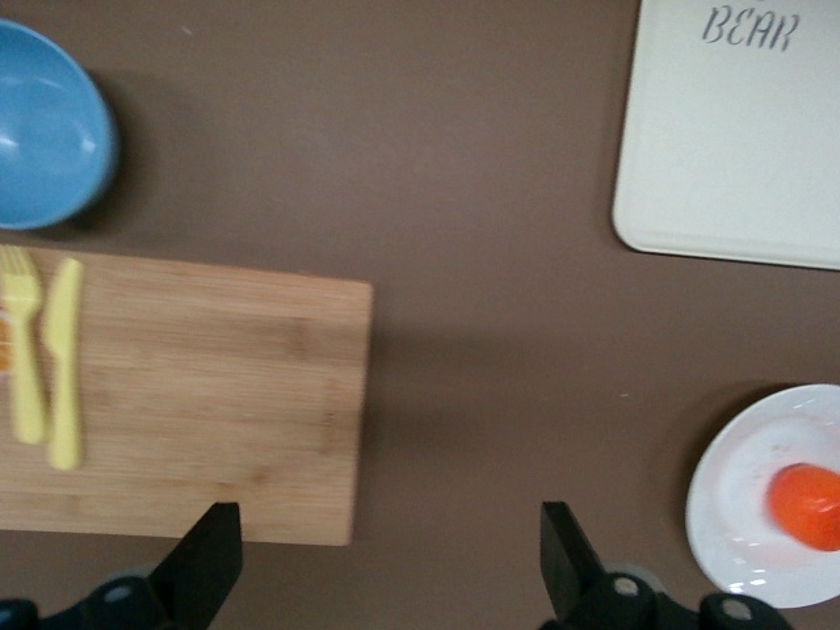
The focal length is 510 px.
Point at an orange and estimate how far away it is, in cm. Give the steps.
Pixel: (803, 505)
Edge pixels: (802, 463), (802, 542)
Apparent span = 542 - 463 = 79 px
Real span ≈ 7.2 cm
Distance = focal length * real span / apparent span = 510 * 7.2 / 79 = 46.5 cm
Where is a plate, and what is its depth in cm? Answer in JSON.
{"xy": [730, 505], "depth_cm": 49.1}
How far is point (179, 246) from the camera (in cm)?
41.2
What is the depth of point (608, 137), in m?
0.43
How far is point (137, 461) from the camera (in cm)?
42.4
